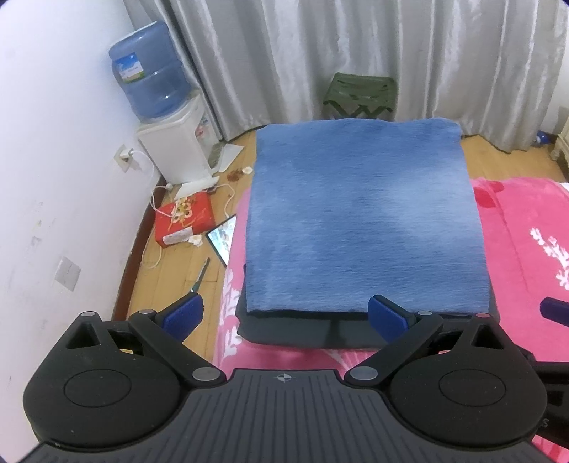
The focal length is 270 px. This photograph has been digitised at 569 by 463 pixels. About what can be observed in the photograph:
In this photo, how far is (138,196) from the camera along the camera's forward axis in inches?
44.25

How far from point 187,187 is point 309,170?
1.05 metres

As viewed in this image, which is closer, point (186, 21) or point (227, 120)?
point (186, 21)

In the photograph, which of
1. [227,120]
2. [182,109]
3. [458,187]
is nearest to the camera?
[458,187]

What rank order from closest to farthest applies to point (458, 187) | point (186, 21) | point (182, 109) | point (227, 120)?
point (458, 187)
point (186, 21)
point (182, 109)
point (227, 120)

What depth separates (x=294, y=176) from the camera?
27.8 cm

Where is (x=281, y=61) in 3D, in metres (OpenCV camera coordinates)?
(-0.012, -0.702, 0.927)

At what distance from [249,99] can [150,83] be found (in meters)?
0.47

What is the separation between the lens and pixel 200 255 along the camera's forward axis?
1.05 metres

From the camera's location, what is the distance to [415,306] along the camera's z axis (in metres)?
0.21

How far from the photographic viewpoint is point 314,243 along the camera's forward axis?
0.832ft

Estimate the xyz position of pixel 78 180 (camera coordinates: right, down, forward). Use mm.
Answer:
(-790, -203, 779)

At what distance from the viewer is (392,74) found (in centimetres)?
93.8

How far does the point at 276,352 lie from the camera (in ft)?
1.10

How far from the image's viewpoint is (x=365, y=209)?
25.4 centimetres

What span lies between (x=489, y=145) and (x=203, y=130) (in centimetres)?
147.1

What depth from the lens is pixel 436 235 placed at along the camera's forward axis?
0.23 m

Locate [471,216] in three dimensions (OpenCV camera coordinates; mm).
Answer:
(191, -18, 224)

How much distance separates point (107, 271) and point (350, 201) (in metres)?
1.13

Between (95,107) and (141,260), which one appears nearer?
(95,107)

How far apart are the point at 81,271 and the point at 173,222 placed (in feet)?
1.50

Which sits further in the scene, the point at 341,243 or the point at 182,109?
the point at 182,109

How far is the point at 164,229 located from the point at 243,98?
2.270 ft
